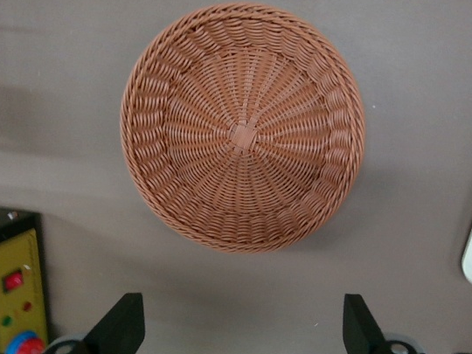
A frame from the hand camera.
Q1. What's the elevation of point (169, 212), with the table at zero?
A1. About 4.8 cm

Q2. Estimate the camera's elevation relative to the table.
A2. About 44.8 cm

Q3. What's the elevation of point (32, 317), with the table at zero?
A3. About 4.2 cm

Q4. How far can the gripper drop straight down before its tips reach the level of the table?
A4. About 30.5 cm

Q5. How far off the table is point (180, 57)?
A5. About 2.7 cm

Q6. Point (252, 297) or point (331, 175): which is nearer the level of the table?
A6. Point (252, 297)

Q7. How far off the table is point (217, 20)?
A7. About 4.5 cm

